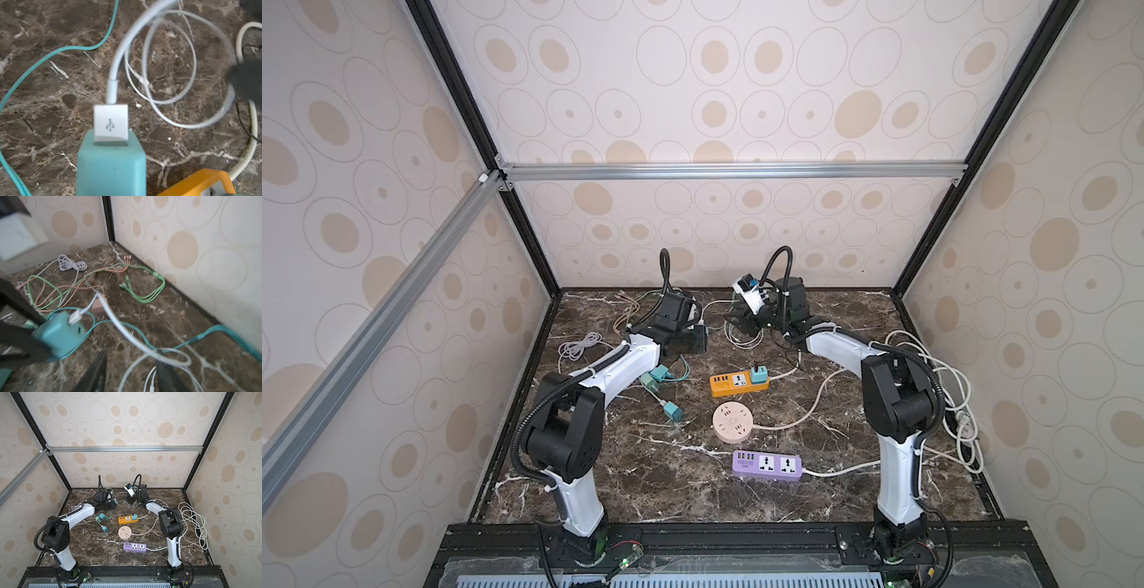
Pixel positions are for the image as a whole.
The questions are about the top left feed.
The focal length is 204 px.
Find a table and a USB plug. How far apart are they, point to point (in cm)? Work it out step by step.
Table: pixel (40, 29), depth ≈ 23.6 cm
USB plug: pixel (110, 123), depth ≈ 7.8 cm
Offset across the image ≈ 11.7 cm
Depth offset = 23.6 − 7.8 = 15.8 cm
Total distance = √(offset across the image² + depth offset²) = √(11.7² + 15.8²) = 19.7 cm
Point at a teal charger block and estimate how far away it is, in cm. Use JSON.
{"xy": [111, 189], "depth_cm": 7.1}
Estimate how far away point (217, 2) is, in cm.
34.4
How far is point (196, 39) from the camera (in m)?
0.31
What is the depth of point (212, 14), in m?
0.33
